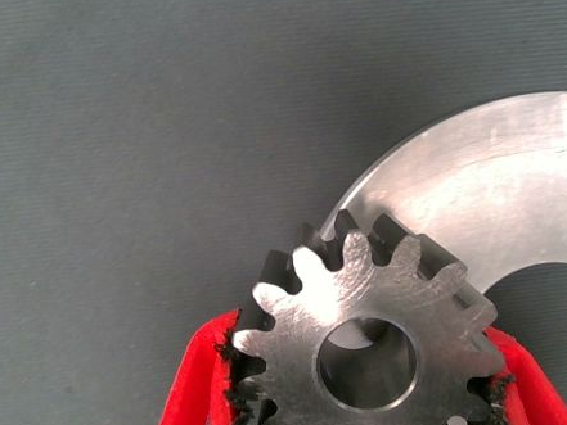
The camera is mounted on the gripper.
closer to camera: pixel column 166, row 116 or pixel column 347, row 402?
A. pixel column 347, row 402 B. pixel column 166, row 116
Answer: A
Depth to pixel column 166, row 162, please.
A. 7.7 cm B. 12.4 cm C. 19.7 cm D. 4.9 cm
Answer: B
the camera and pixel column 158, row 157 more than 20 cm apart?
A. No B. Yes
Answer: A
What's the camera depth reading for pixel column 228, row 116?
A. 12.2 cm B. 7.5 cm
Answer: A
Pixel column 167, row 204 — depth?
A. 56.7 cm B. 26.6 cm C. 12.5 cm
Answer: C
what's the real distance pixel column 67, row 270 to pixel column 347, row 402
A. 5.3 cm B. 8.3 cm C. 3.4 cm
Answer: B
